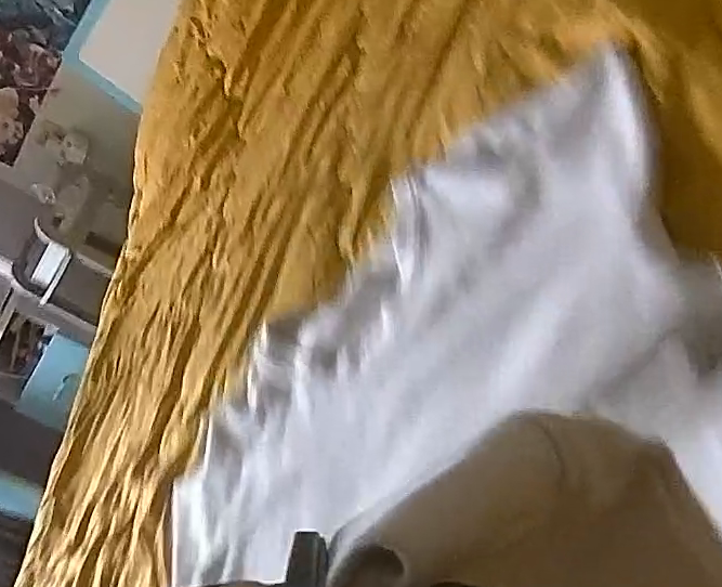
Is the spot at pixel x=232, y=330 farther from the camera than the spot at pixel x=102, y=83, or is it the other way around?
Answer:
The spot at pixel x=102, y=83
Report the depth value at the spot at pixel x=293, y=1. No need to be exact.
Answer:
137 centimeters
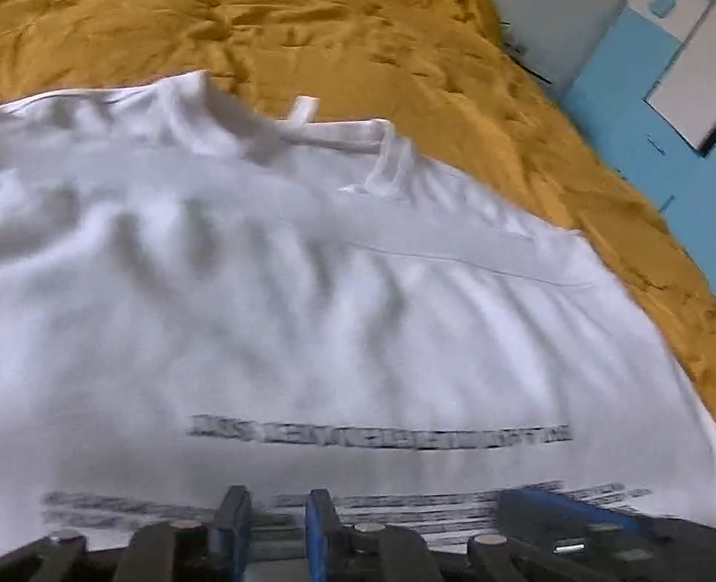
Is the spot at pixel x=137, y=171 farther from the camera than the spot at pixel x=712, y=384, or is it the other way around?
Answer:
The spot at pixel x=712, y=384
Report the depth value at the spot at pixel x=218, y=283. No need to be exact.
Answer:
22 centimeters
